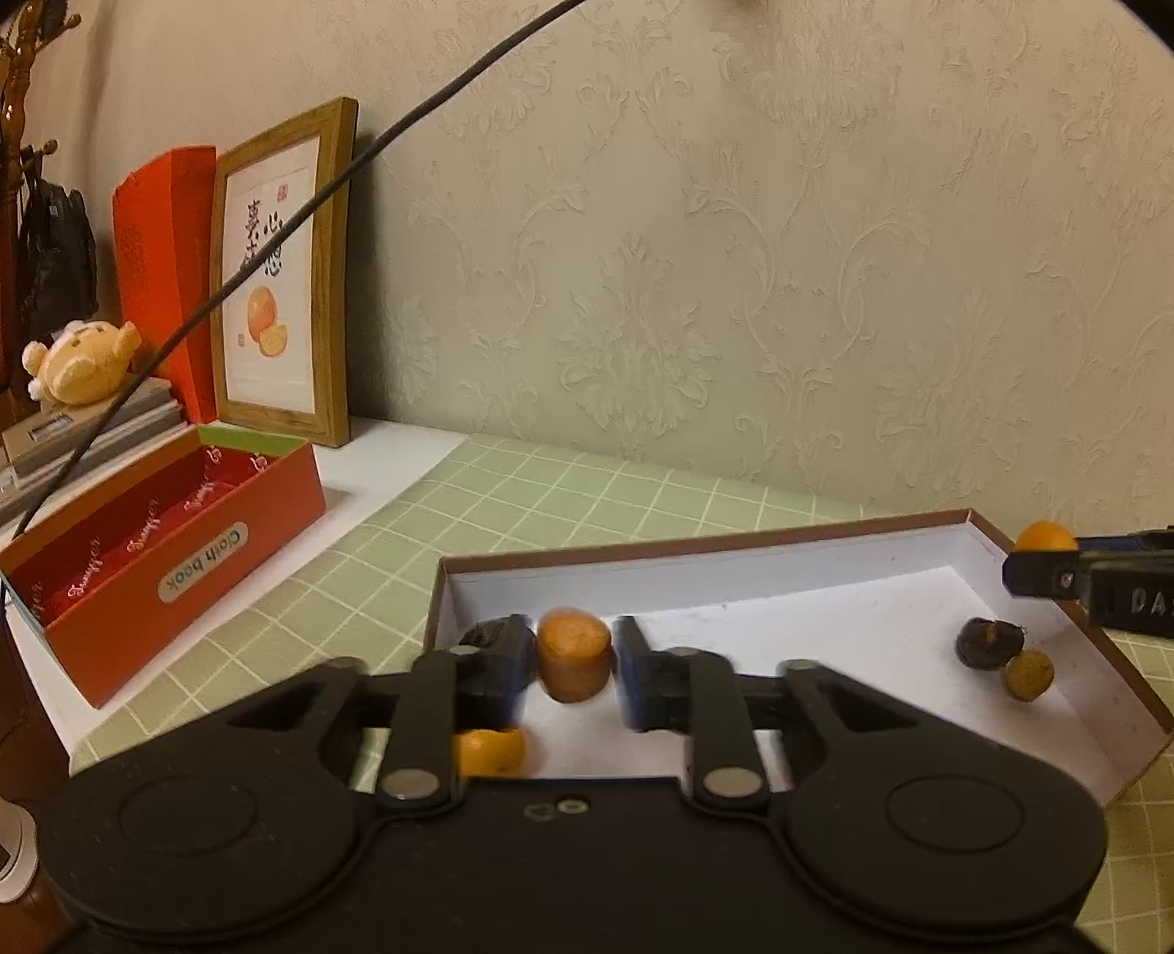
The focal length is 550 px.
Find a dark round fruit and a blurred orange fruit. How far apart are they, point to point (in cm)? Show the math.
Dark round fruit: at (982, 643), depth ~ 22.0 cm
Blurred orange fruit: at (574, 663), depth ~ 13.4 cm
Difference in the image plane ~ 21.6 cm
Depth difference = 22.0 - 13.4 = 8.6 cm
Straight-line distance = sqrt(difference in the image plane**2 + depth difference**2) = sqrt(21.6**2 + 8.6**2) = 23.2 cm
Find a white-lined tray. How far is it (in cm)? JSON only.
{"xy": [807, 580], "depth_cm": 29.7}
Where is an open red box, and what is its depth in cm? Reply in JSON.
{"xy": [161, 558], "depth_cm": 24.9}
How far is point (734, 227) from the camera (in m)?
0.358
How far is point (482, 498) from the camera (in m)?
0.399
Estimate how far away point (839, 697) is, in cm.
8.3
